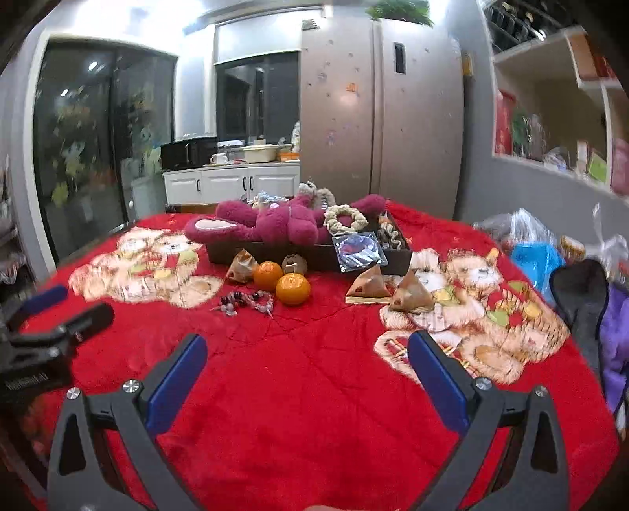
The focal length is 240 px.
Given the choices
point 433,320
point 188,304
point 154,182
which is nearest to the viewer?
point 433,320

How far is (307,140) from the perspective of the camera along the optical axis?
1179 mm

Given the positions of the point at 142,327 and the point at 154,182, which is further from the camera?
the point at 154,182

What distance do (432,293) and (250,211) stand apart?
0.300 meters

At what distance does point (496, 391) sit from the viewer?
0.179ft

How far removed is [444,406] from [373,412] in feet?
0.357

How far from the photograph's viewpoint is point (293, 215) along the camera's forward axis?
337 millimetres

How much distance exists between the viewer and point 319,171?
4.102 feet

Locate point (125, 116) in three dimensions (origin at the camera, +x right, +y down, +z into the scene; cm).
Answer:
(-151.2, -120.8, 128.6)

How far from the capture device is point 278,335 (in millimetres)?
238

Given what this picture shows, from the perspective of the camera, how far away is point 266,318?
0.262 metres

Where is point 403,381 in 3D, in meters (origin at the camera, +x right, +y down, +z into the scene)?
(0.084, 0.104, 0.181)

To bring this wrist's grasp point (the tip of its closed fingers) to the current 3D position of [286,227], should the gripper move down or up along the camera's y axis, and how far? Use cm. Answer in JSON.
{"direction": "up", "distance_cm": 8.4}

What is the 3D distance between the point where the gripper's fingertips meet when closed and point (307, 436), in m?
0.090

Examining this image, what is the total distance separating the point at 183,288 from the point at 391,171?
117.8 centimetres

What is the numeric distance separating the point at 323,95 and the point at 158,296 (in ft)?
4.018

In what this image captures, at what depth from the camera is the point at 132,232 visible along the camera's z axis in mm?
495

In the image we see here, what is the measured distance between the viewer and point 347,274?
1.124 ft

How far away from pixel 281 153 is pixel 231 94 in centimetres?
96.5

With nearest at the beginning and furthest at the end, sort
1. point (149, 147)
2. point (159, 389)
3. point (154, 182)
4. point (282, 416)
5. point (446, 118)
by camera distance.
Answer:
point (159, 389) < point (282, 416) < point (446, 118) < point (149, 147) < point (154, 182)

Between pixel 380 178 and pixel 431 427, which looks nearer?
pixel 431 427

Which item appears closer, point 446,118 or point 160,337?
point 160,337

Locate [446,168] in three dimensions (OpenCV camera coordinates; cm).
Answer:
(74.8, -50.9, 108.6)

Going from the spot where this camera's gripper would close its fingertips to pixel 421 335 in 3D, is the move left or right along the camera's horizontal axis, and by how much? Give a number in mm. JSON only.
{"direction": "right", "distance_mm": 52}

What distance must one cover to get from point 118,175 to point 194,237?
1.847m

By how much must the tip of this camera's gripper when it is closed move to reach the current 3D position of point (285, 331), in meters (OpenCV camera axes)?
(-0.024, 0.035, 0.114)

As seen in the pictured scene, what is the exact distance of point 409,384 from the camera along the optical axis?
0.177m
